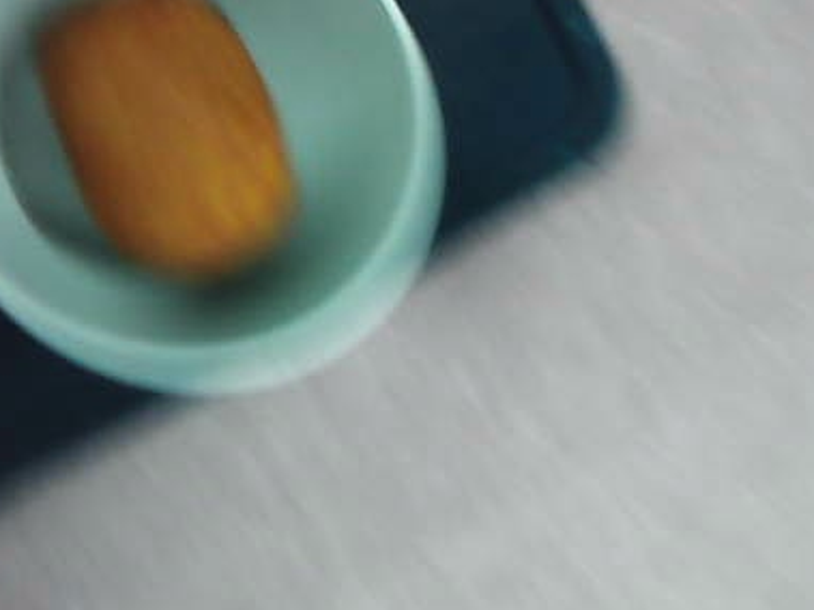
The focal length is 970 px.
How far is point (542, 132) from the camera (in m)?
0.320
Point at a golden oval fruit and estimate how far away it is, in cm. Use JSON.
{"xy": [166, 127], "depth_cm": 25.0}
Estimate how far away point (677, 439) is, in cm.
33.5
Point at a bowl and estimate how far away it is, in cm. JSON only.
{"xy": [381, 252], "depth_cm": 26.1}
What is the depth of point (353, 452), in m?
0.306
